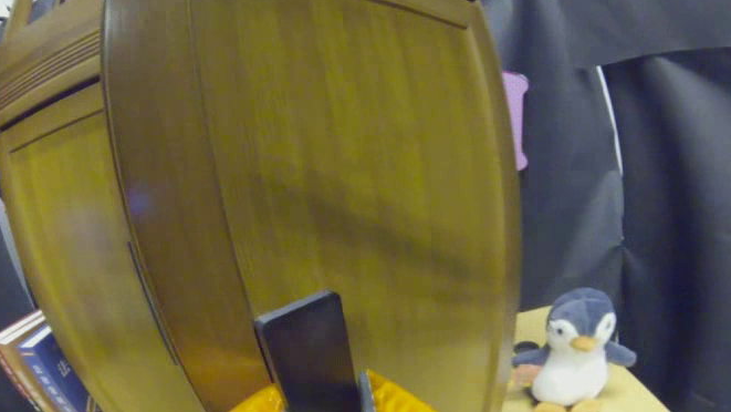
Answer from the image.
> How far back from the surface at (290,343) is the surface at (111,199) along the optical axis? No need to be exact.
Approximately 16 centimeters.
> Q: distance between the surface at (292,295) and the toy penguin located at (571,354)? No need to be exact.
The distance is about 44 centimeters.
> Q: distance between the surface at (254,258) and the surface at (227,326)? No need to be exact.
It's about 4 centimeters.
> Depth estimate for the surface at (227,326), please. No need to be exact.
Maybe 14 centimeters.
